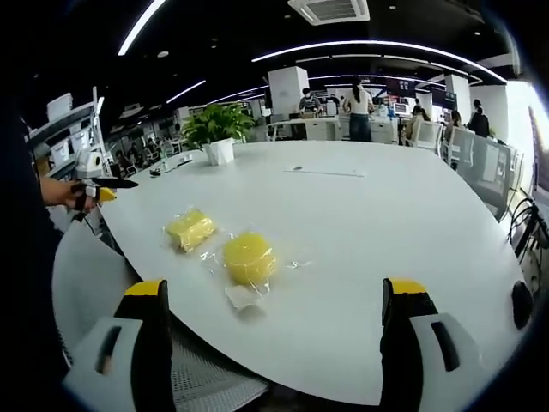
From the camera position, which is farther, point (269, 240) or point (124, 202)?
point (124, 202)

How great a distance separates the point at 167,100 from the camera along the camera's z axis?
452.8 cm

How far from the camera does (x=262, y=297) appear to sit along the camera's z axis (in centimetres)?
22.0

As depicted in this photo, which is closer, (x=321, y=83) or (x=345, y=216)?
(x=345, y=216)

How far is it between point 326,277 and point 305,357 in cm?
12.1

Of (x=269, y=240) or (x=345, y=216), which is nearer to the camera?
(x=269, y=240)

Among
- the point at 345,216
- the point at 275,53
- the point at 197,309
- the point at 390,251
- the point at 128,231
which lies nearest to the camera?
the point at 197,309

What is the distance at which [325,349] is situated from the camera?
0.141 m

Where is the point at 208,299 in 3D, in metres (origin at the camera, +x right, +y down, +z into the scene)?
(-0.095, 0.138, 0.220)

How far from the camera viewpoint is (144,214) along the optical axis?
20.29 inches

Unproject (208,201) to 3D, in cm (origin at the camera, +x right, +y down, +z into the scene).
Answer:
(-20.6, -0.6, 52.7)

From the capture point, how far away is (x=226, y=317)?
194mm

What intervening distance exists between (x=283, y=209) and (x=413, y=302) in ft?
1.205

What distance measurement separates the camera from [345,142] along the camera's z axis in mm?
1071

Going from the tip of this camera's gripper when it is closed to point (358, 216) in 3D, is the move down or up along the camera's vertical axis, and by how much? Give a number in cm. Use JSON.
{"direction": "up", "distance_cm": 2.7}

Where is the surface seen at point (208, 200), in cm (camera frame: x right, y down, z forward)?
(-20.8, -0.9, 53.2)

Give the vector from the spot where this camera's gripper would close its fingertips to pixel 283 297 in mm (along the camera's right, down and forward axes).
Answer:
(-1, 69, 89)

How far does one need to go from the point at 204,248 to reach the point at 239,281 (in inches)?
4.93

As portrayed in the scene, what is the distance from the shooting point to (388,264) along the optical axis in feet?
0.750

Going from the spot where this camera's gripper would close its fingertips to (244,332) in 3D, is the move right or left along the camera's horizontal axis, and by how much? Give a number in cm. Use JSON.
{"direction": "left", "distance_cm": 4.8}

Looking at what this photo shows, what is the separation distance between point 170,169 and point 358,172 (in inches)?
44.51

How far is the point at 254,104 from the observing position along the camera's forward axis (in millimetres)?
5237

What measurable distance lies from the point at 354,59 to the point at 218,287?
5.891 m

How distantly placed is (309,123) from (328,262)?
3.155 meters

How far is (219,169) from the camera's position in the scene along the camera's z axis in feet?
2.755

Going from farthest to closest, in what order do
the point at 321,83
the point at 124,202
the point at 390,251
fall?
the point at 321,83
the point at 124,202
the point at 390,251

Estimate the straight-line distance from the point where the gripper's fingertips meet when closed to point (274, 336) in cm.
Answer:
10.6
